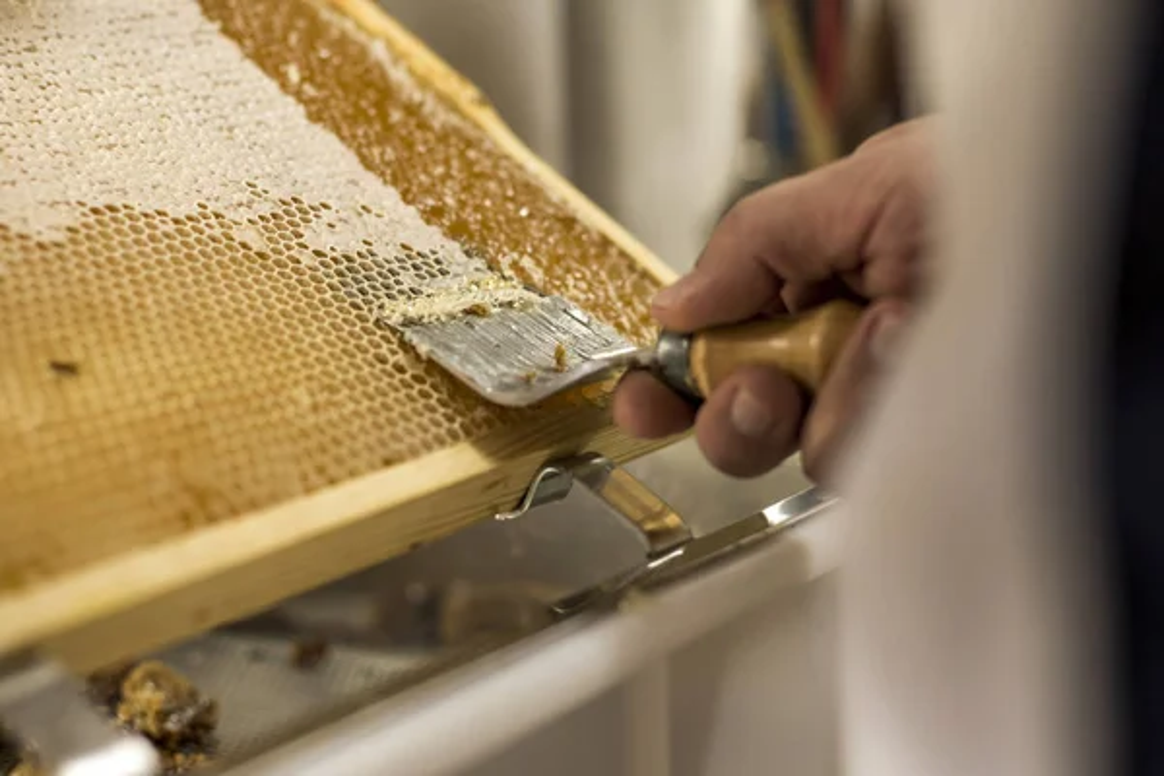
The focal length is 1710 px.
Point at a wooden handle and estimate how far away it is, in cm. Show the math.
Pixel: (775, 346)
Endpoints: (689, 363), (856, 324)
Size in the image = √((856 − 689)² + (363 − 324)²) = 171 px
Physical size ≈ 5.9 cm
Depth = focal length × physical size / size in the image = 1710 × 5.9 / 171 = 59.0 cm
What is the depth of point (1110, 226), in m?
0.39
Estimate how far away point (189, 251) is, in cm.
64.5
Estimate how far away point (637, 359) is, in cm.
63.6
